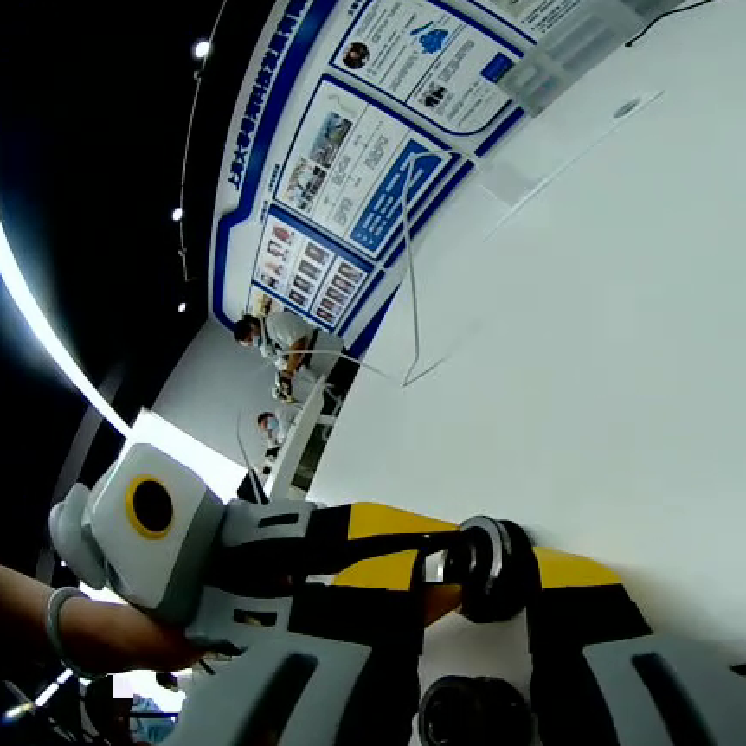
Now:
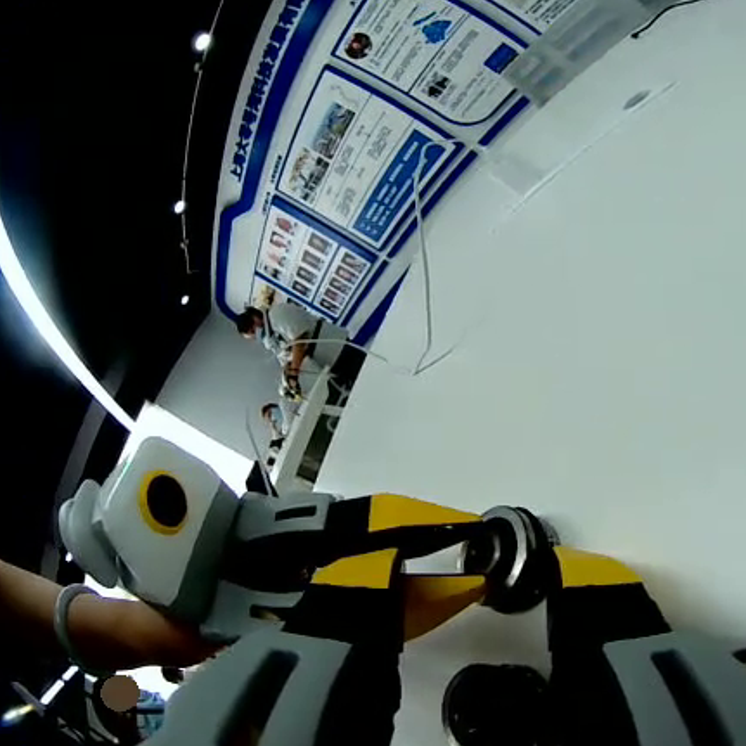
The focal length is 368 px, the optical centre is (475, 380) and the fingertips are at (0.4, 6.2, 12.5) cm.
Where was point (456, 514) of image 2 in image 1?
[434, 524]
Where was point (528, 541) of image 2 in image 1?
[504, 550]
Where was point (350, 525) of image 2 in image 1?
[330, 532]
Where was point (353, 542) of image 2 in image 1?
[335, 549]
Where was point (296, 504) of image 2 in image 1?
[280, 511]
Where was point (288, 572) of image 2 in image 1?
[270, 580]
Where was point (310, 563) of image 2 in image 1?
[295, 569]
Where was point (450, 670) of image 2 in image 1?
[427, 681]
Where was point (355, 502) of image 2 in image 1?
[336, 510]
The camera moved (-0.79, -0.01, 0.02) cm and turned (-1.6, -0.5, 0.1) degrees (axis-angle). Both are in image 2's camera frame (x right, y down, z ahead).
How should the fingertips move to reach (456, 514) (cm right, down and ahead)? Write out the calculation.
Match in image 1: (434, 524)
Lens distortion: too large to triangulate
Estimated depth: about 14.1 cm
Right of the camera: about -0.8 cm
Down from the camera: about 5.4 cm
From the fingertips = (right, down, depth) - fingertips = (-0.8, 5.4, 14.1) - (0.4, 6.2, 12.5) = (-1.2, -0.8, 1.6) cm
Between the fingers? no
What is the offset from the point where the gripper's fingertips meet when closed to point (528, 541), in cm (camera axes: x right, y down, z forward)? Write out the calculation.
Match in image 1: (504, 550)
Lens distortion: too large to triangulate
Estimated depth: about 11.5 cm
Right of the camera: about 1.8 cm
Down from the camera: about 5.4 cm
From the fingertips = (right, down, depth) - fingertips = (1.8, 5.4, 11.5) - (0.4, 6.2, 12.5) = (1.4, -0.8, -1.0) cm
Between the fingers? yes
